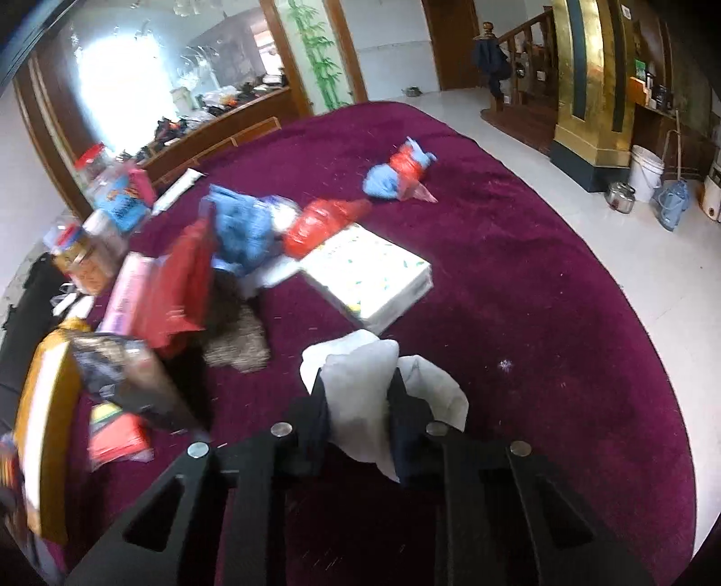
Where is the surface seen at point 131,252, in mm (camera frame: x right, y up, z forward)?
(-421, 94, 378)

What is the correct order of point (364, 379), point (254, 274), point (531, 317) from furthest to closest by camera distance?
point (254, 274) → point (531, 317) → point (364, 379)

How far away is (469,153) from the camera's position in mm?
264

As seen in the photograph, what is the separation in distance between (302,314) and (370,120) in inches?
16.22

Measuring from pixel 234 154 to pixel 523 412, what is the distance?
672 mm

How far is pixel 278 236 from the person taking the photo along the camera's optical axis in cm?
21.4

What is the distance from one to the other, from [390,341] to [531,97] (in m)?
3.344

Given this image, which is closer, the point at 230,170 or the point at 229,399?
the point at 229,399

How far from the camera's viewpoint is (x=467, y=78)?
300.8 cm

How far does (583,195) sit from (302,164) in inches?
71.11

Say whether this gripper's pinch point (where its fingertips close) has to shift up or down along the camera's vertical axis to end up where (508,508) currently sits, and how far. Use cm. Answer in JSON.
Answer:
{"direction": "down", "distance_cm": 1.7}

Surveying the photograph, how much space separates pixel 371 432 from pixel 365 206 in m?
0.164

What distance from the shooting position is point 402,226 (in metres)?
0.215

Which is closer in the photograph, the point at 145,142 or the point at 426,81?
the point at 145,142

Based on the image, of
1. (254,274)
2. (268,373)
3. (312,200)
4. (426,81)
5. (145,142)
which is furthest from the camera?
(426,81)

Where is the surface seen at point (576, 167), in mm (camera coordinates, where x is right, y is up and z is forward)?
(1463, 911, 1266)

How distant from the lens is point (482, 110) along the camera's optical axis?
2.349m

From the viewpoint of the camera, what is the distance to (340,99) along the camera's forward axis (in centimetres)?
103.5

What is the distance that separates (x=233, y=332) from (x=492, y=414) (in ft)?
0.497

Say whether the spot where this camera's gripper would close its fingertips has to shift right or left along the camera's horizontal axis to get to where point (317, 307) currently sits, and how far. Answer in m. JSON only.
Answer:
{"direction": "left", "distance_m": 0.028}

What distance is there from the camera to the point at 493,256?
17.2 cm

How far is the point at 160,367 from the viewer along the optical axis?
4.88 inches

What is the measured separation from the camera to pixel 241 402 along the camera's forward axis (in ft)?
0.499

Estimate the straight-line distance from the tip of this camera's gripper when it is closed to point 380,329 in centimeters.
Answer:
3.6

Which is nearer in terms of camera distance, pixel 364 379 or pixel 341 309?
pixel 364 379

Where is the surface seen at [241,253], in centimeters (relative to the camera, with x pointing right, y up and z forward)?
(-7.9, 3.3, 17.2)

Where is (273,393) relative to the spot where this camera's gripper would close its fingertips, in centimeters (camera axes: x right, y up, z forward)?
(-5.1, -1.7, 2.2)
